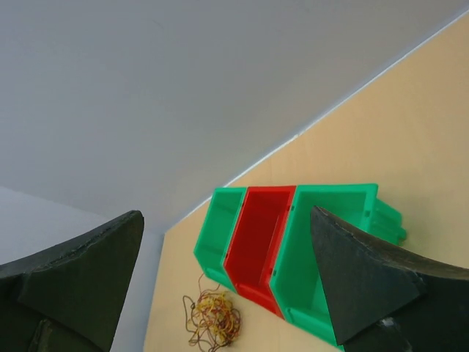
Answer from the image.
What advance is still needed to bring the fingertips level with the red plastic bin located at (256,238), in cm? 16.0 centimetres
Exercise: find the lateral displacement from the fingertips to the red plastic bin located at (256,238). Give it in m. 0.042 metres right
